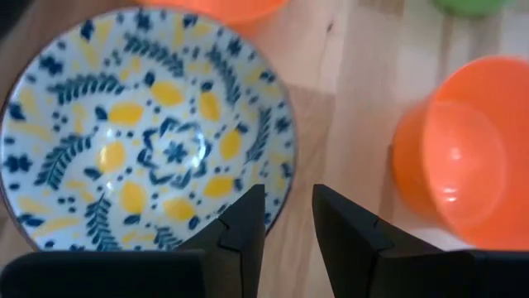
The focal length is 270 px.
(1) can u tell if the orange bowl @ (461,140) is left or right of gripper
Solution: right
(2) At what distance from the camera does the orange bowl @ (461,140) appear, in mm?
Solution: 195 millimetres
